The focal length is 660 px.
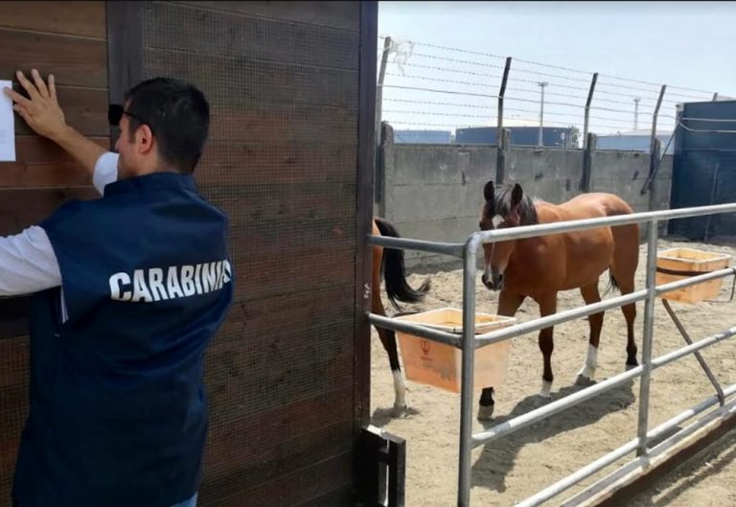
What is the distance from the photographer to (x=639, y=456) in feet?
10.7

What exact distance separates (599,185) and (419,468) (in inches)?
366

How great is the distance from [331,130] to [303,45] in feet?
1.00

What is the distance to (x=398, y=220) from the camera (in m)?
8.50

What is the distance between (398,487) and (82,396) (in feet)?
4.88

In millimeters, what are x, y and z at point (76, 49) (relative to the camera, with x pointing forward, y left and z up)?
(1703, 753, 526)

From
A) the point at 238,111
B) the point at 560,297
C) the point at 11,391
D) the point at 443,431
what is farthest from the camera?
the point at 560,297

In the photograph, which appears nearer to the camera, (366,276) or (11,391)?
(11,391)

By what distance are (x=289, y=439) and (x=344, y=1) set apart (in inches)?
61.5

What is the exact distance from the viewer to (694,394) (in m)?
4.55

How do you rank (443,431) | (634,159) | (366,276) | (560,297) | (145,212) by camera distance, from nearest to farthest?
1. (145,212)
2. (366,276)
3. (443,431)
4. (560,297)
5. (634,159)

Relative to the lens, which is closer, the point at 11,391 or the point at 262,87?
the point at 11,391

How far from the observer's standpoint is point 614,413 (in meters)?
4.29

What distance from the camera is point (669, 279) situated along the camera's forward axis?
4254 millimetres

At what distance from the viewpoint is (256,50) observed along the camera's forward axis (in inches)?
82.2

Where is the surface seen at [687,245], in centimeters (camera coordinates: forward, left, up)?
(1212, -586, 14)

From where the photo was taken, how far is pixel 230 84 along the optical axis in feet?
6.66

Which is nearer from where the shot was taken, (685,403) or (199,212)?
(199,212)

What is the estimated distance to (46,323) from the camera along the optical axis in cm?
137

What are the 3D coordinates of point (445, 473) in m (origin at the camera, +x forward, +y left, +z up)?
(3.46, -0.40, -1.16)

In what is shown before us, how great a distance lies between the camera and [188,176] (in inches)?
57.7

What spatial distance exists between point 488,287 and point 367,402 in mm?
1509

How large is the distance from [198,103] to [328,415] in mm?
1409
